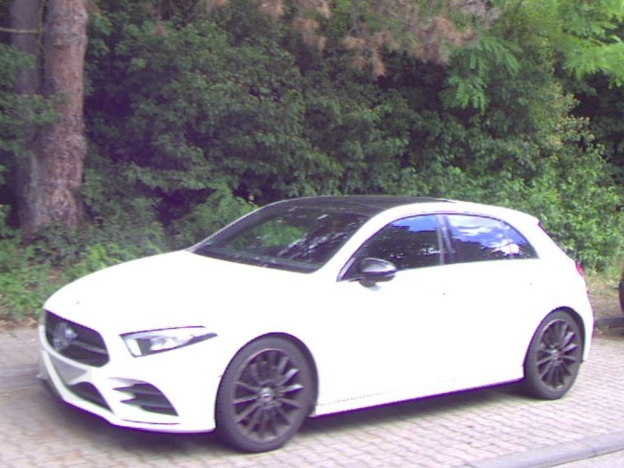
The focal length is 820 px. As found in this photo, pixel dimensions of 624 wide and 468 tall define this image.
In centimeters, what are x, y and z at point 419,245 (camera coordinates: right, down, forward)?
(70, 7, 569)

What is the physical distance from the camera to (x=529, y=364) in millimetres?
6483

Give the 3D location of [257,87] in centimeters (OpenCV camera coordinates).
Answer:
(-77, -193, 1111)

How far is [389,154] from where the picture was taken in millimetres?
12907

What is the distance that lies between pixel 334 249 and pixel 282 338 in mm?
667

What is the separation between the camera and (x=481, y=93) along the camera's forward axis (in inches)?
487

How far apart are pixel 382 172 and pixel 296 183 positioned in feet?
7.08

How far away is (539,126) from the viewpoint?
13508 millimetres

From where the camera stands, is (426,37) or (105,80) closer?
(426,37)

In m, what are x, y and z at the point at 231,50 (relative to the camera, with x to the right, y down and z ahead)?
(-1.06, -2.29, 10.53)

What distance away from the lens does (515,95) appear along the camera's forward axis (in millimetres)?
12222

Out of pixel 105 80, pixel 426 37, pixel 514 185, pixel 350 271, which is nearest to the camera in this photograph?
pixel 350 271

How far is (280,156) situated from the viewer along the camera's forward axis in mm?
10644

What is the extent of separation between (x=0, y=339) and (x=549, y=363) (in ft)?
14.1

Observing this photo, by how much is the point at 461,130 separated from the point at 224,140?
405 centimetres

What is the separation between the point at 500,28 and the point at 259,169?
4.29 m

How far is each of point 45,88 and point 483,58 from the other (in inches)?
235

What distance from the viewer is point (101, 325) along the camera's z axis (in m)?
4.41

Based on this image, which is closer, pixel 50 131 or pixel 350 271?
pixel 350 271

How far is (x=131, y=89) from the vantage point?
32.8ft

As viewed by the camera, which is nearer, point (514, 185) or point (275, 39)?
point (275, 39)

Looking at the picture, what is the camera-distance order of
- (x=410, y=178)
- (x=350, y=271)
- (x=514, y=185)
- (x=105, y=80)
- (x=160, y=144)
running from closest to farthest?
(x=350, y=271) < (x=160, y=144) < (x=105, y=80) < (x=410, y=178) < (x=514, y=185)

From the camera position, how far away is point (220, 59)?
34.7 ft
